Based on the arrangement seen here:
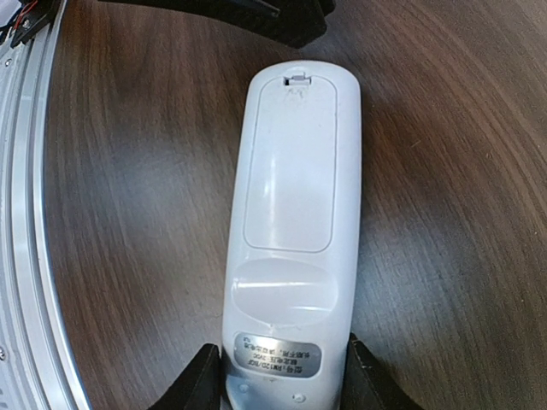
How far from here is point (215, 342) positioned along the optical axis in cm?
10.4

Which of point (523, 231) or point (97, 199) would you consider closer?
point (523, 231)

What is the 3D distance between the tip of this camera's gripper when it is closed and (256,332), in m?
0.020

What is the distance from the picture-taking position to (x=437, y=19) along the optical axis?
0.122 metres

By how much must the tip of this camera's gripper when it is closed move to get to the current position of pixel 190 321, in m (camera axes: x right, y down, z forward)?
(-0.037, -0.007, 0.015)

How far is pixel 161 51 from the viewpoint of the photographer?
0.474 feet

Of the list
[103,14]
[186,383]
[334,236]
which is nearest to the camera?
[186,383]

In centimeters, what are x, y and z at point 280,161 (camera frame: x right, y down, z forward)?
(0.1, -1.4, 9.3)

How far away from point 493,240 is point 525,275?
0.023m

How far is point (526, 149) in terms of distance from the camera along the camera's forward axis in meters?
0.099

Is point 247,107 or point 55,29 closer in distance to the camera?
point 247,107

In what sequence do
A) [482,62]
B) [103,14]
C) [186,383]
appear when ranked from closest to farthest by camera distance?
[186,383], [482,62], [103,14]

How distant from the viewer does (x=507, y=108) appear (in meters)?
0.105

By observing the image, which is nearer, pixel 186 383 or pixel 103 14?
pixel 186 383

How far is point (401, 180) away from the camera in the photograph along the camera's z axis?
10.7 centimetres

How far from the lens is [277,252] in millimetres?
87

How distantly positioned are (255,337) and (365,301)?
43 mm

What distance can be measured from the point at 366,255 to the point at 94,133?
6.03 inches

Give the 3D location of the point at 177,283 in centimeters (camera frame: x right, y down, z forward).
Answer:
(-4.1, 3.3, 11.2)

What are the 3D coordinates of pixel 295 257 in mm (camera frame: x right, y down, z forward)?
(5, 16, 86)

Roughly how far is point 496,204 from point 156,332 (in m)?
0.153

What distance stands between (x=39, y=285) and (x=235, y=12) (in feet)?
0.563

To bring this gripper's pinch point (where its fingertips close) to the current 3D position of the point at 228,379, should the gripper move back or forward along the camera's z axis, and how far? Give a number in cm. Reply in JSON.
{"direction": "back", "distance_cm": 1.9}

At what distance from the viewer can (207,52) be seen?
0.138 m

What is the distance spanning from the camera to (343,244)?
0.285 feet

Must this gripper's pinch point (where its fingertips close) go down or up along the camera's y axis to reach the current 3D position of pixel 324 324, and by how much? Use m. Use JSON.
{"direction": "up", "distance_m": 0.018}

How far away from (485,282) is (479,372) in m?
0.038
